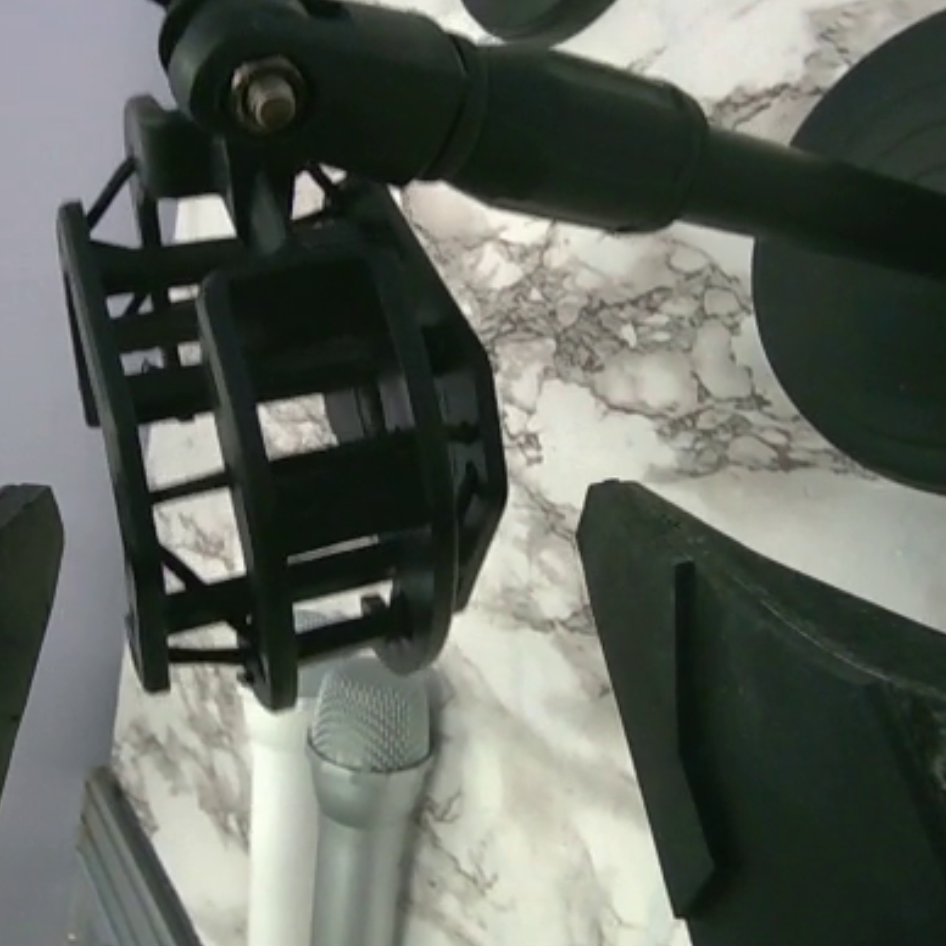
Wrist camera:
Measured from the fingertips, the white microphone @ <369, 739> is 0.233 m away.
